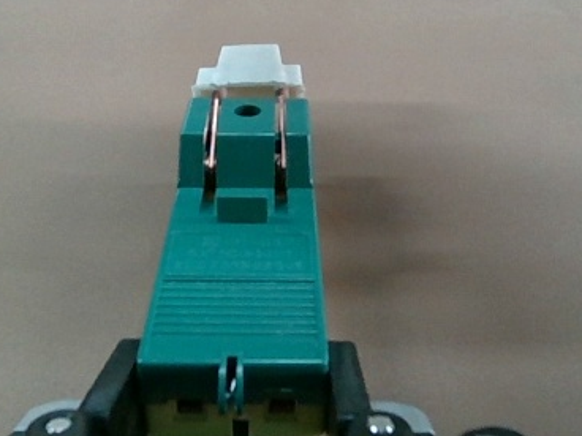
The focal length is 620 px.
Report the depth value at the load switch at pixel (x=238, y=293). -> 0.157 m
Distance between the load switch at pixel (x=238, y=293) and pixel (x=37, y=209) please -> 0.119 m
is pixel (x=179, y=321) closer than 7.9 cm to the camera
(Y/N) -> N
